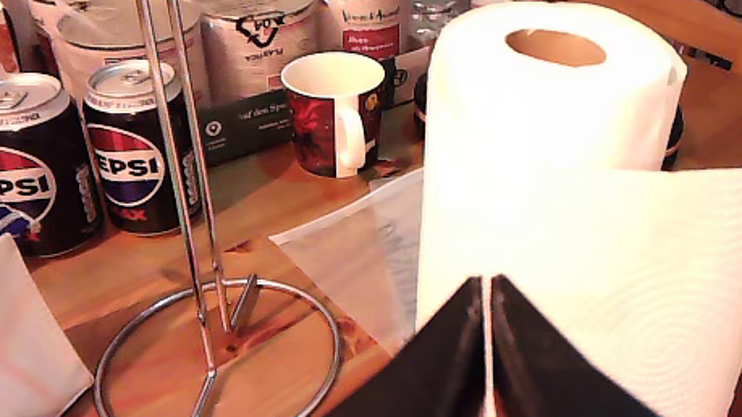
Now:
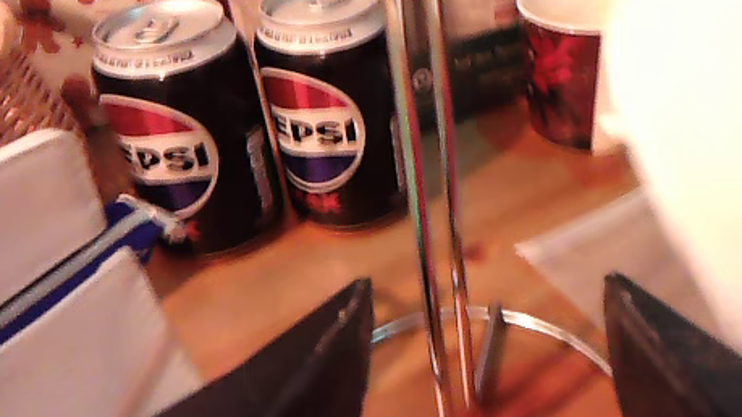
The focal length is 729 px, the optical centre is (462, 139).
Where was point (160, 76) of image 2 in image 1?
[15, 130]
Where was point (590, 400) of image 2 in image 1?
[307, 323]
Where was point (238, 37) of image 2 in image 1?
[71, 103]
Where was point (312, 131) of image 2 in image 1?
[125, 166]
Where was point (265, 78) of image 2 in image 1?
[91, 130]
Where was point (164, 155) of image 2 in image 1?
[15, 184]
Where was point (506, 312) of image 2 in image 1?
[260, 279]
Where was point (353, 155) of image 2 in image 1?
[155, 183]
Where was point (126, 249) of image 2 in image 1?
[8, 234]
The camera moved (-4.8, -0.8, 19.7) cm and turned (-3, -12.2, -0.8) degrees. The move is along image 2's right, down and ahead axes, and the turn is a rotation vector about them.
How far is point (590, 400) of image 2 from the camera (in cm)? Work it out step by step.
Same point in image 1: (307, 323)
Lens distortion: small
Corrected for the turn = (307, 323) rotated by (3, 12.2, 0.8) degrees = (463, 278)
Shift in x = 463 - 590 = -127 px
Pixels from centre = 463 - 462 = 1 px
Depth = (focal length × move right - pixels from centre × move ahead) / shift = (729 × (-4.8) - 1 × 19.7) / (-127) = (-3499.2 - 19.7) / (-127) = -3518.9 / (-127) = 27.7 cm
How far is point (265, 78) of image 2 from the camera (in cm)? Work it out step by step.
Same point in image 1: (91, 130)
Lens distortion: small
Corrected for the turn = (91, 130) rotated by (3, 12.2, 0.8) degrees = (270, 90)
Shift in y = 90 - 78 = 12 px
Pixels from centre = 90 - 139 = -49 px
Depth = (focal length × move down - pixels from centre × move ahead) / shift = (729 × (-0.8) - (-49) × 19.7) / 12 = (-583.2 - (-965.3)) / 12 = 382.1 / 12 = 31.8 cm
